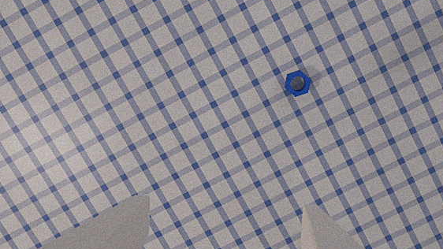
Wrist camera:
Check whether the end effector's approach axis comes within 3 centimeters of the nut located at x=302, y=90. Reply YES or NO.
NO.
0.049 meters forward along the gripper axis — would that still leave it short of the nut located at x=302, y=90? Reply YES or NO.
YES.
